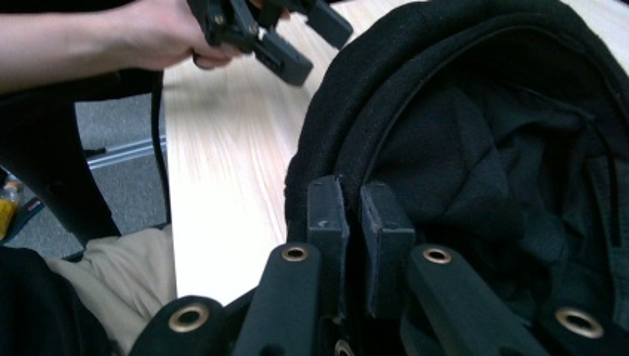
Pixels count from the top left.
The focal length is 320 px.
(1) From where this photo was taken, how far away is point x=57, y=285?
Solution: Approximately 12 in.
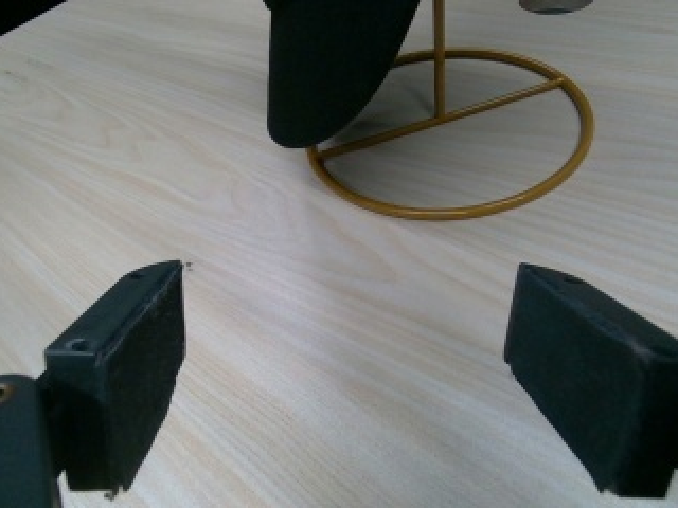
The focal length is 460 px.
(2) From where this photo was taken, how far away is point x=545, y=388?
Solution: Approximately 4 in.
